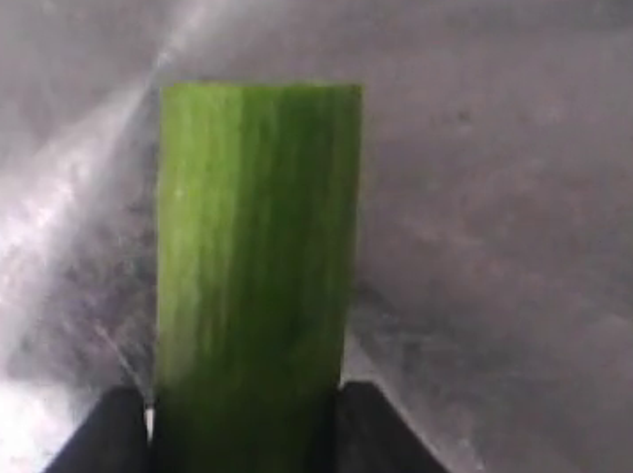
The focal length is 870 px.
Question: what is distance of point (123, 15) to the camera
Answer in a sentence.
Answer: In this image, the depth of point (123, 15) is roughly 5.1 in.

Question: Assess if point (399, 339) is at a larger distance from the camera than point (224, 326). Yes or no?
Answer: yes

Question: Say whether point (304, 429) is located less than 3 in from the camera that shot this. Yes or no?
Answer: no

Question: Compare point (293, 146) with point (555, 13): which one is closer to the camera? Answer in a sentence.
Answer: Of point (293, 146) and point (555, 13), nearest the camera position is point (293, 146).

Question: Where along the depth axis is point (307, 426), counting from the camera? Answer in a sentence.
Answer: Point (307, 426) is at a depth of 4.3 in.

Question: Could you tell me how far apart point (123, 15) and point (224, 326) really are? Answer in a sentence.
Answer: Taking depth into account, point (123, 15) and point (224, 326) are 2.2 in apart.

